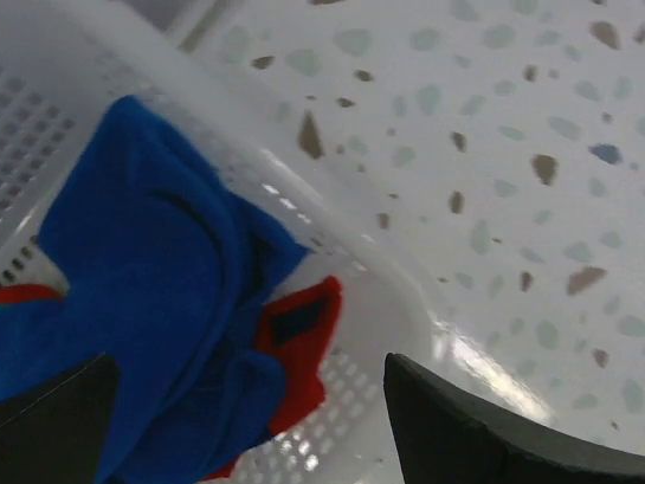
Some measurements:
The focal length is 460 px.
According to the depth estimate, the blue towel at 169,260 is 23 centimeters from the camera.
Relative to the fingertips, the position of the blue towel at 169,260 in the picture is higher.
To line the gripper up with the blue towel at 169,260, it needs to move 4 centimeters left.
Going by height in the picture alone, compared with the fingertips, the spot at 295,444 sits lower.
